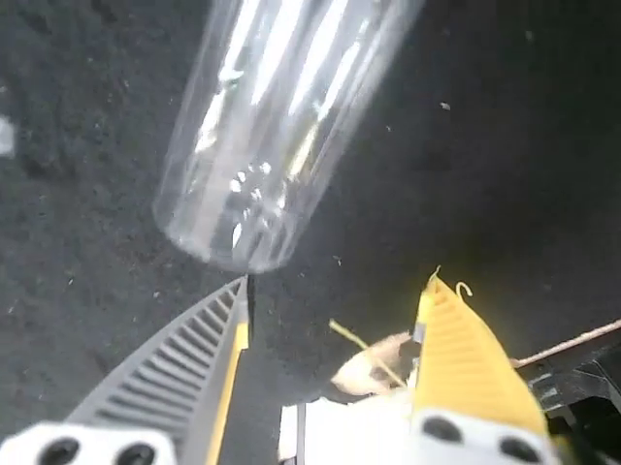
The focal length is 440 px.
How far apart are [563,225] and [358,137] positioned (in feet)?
0.292

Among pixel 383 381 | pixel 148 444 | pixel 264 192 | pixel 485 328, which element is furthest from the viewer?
pixel 383 381

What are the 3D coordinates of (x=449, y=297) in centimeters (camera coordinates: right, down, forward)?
(4.1, 1.9, 12.0)

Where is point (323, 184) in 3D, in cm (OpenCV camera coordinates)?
(0.9, -1.5, 15.3)

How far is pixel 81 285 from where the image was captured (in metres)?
0.169

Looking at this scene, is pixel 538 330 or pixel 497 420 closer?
pixel 497 420

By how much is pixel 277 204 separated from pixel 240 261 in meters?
0.028

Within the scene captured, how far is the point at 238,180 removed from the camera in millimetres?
150

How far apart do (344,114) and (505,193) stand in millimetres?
67

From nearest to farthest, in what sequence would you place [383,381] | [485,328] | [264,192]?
[485,328], [264,192], [383,381]

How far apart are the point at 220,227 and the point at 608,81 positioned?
0.447 ft

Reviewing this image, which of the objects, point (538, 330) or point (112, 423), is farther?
point (538, 330)

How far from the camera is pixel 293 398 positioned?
0.691 ft

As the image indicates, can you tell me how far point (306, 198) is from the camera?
15.5 centimetres

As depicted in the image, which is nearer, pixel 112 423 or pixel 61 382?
pixel 112 423

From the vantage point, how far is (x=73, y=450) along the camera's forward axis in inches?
2.75

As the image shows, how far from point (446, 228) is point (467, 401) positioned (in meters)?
0.091

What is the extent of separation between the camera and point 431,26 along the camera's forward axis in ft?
0.422

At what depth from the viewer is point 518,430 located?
7.7 centimetres

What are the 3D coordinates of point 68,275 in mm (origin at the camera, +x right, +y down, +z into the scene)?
(-86, 18, 166)

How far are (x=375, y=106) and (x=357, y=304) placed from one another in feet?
0.271

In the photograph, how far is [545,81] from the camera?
0.456 ft

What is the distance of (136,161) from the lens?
0.144 meters
